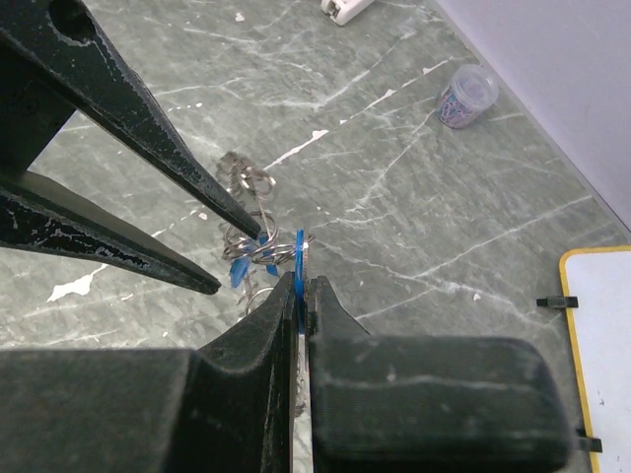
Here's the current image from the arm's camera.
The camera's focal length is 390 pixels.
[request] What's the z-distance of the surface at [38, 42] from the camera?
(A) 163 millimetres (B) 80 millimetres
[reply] (B) 80 millimetres
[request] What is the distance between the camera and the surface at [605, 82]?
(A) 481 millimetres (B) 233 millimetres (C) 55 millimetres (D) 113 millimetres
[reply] (A) 481 millimetres
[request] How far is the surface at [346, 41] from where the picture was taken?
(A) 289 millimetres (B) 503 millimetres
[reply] (B) 503 millimetres
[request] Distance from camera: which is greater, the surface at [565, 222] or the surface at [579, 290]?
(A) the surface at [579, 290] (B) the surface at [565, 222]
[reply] (B) the surface at [565, 222]
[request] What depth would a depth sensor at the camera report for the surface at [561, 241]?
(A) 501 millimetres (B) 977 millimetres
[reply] (A) 501 millimetres
